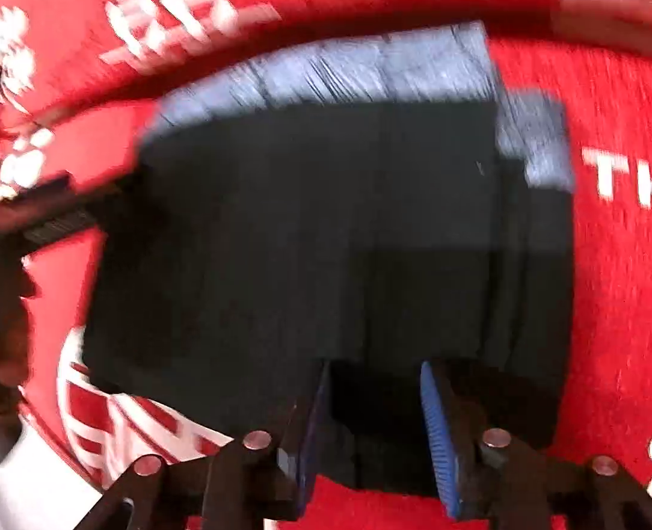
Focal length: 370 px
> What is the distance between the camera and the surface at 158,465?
0.069m
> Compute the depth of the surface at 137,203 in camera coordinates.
0.206m
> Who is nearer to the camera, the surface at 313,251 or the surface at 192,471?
the surface at 192,471
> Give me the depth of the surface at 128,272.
0.196m
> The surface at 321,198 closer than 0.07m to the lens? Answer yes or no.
no
